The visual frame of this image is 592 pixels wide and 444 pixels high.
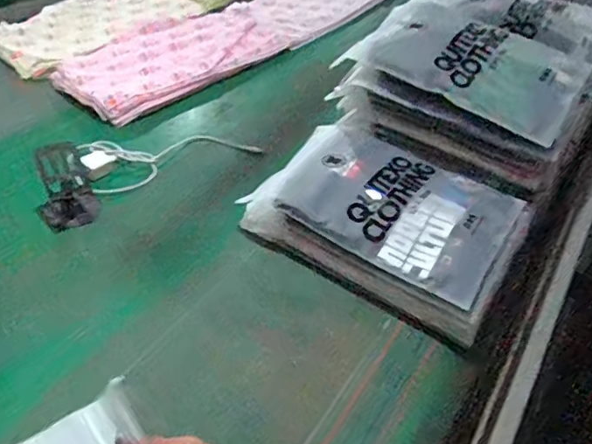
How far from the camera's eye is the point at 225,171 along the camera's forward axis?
900 millimetres

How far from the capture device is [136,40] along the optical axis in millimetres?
1130

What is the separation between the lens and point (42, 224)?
2.632 feet

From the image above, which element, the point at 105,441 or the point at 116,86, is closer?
the point at 105,441

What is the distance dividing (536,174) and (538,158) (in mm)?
23

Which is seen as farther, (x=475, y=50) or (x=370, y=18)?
(x=370, y=18)

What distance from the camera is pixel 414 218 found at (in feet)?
2.413

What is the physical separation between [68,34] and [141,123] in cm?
35.5

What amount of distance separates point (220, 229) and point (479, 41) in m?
0.488

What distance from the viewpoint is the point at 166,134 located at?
1023mm

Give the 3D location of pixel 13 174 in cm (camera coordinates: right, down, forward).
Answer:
(-42.8, -7.2, 83.2)

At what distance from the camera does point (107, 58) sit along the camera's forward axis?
3.539 ft

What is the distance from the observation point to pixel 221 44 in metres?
1.188

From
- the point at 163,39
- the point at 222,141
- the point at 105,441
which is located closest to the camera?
the point at 105,441

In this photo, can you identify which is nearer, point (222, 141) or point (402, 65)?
point (402, 65)

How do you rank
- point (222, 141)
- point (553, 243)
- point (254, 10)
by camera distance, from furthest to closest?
point (254, 10)
point (222, 141)
point (553, 243)

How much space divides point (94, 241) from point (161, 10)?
76.3cm

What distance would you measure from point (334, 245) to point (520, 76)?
39.8 centimetres

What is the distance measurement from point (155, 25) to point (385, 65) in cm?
62.3

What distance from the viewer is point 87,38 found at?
47.15 inches

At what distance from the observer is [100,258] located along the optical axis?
81.4 cm

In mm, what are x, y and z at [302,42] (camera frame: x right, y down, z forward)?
(14, -402, 1208)

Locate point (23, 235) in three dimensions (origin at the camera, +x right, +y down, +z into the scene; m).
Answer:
(-0.391, 0.019, 0.790)
